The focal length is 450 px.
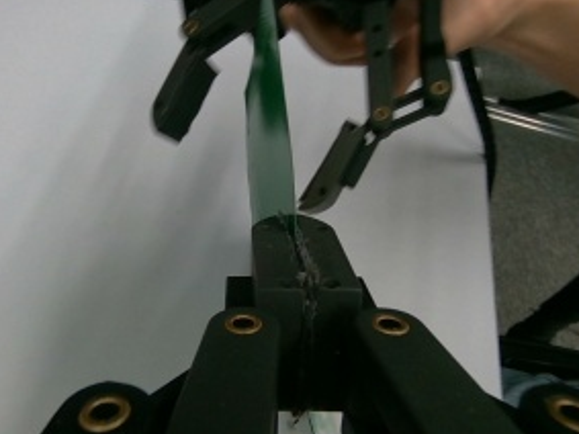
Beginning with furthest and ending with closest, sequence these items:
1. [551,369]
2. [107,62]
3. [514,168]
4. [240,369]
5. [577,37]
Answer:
[514,168] > [551,369] > [107,62] > [577,37] > [240,369]

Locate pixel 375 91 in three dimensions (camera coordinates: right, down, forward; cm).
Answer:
(3.3, -4.9, 17.7)

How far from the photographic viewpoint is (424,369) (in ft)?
0.208

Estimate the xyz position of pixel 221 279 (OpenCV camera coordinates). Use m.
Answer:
(-0.050, 0.045, 0.320)

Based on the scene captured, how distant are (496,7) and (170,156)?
0.244 m

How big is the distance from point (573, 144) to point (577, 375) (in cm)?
121.5

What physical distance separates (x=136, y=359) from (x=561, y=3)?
0.325m

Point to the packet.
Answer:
(269, 132)

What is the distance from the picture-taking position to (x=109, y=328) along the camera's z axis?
0.287 meters

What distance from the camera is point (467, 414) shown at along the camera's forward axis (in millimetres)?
55

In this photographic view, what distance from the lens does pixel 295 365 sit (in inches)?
3.22

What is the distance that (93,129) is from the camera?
358 millimetres

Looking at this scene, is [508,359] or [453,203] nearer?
[453,203]

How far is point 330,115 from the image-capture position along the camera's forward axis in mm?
417

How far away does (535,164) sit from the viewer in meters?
1.432

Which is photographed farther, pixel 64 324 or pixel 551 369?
pixel 551 369

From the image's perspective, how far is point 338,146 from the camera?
7.14 inches

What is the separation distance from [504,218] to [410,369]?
1373 millimetres
